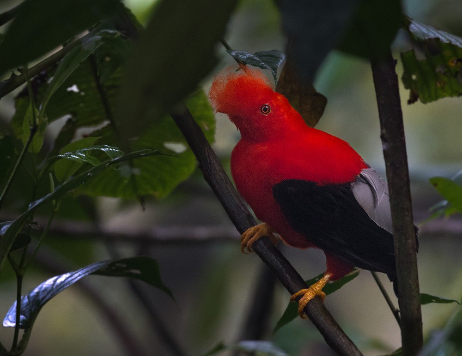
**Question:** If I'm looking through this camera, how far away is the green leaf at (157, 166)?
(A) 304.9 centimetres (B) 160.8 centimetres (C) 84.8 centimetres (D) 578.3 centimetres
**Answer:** C

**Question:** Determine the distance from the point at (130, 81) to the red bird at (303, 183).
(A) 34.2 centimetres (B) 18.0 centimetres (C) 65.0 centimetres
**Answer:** A

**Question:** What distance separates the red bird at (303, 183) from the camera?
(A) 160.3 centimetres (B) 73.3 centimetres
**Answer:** B

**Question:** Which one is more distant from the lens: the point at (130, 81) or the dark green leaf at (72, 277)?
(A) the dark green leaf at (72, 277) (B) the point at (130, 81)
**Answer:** A

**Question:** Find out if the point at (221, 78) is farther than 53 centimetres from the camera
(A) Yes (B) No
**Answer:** A

